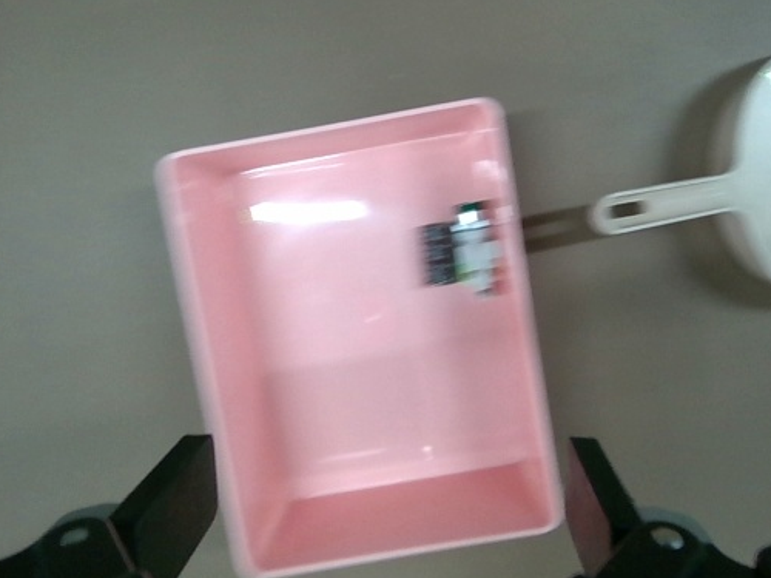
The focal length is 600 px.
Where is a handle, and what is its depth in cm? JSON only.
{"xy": [625, 211], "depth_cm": 46.9}
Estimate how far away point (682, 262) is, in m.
0.532
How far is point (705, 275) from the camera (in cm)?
53.3
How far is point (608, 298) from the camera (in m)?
0.533
